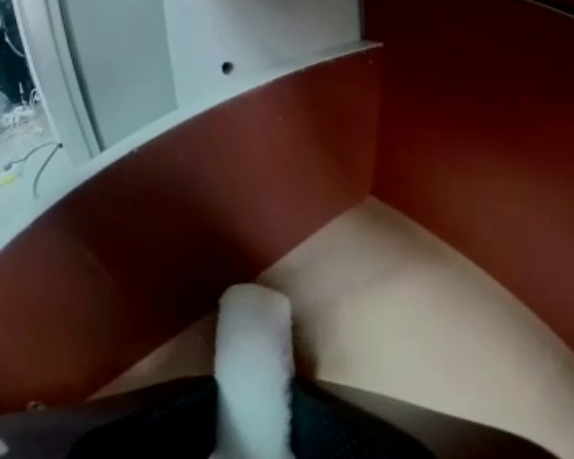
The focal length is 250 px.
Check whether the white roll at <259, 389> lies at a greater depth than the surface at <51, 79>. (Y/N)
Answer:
N
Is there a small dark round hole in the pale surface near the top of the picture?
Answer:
Yes, there is a small dark round hole there.
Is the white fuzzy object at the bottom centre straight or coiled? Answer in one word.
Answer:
Straight
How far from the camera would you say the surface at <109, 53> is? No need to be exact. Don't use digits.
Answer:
Twenty-nine centimetres
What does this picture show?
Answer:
A white, fuzzy, rounded object sits between dark gripper parts, in front of reddish-brown walls and a beige surface, with a pale frame and some cables at the upper left.
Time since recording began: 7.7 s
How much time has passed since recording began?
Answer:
7.7 seconds have passed since recording began.
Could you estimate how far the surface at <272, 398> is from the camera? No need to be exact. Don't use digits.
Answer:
Eight centimetres
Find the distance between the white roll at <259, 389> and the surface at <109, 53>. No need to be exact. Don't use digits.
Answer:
Forty-seven centimetres
